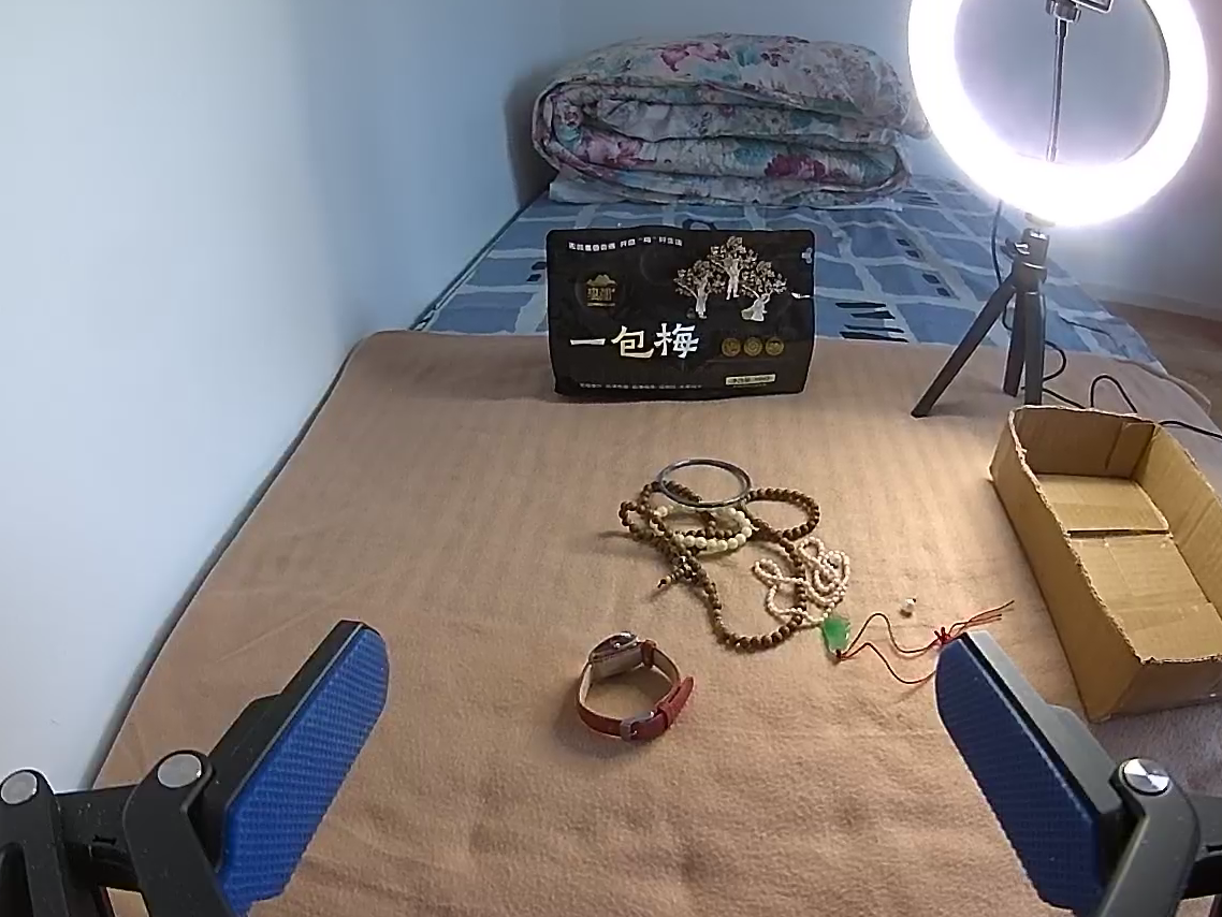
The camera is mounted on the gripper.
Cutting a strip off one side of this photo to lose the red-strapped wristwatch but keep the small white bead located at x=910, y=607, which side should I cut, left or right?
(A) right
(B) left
(B) left
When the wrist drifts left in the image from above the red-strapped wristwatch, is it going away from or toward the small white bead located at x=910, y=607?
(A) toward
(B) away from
(B) away from
